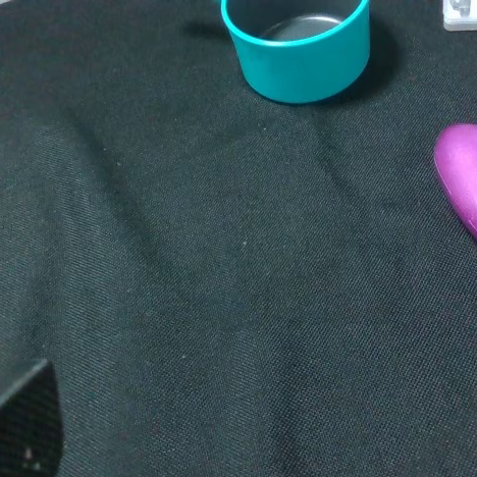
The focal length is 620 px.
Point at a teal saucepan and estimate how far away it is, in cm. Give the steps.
Pixel: (300, 56)
Edges: (235, 51), (370, 51)
Apparent size = 370 - 235 = 135 px
Physical size ~ 10.5 cm
Distance from the camera = focal length * physical size / apparent size = 620 * 10.5 / 135 = 48.2 cm
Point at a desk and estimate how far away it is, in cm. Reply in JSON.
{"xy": [153, 286], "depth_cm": 41.6}
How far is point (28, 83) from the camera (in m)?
0.54
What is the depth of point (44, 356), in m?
0.40
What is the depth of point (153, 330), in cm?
39.8
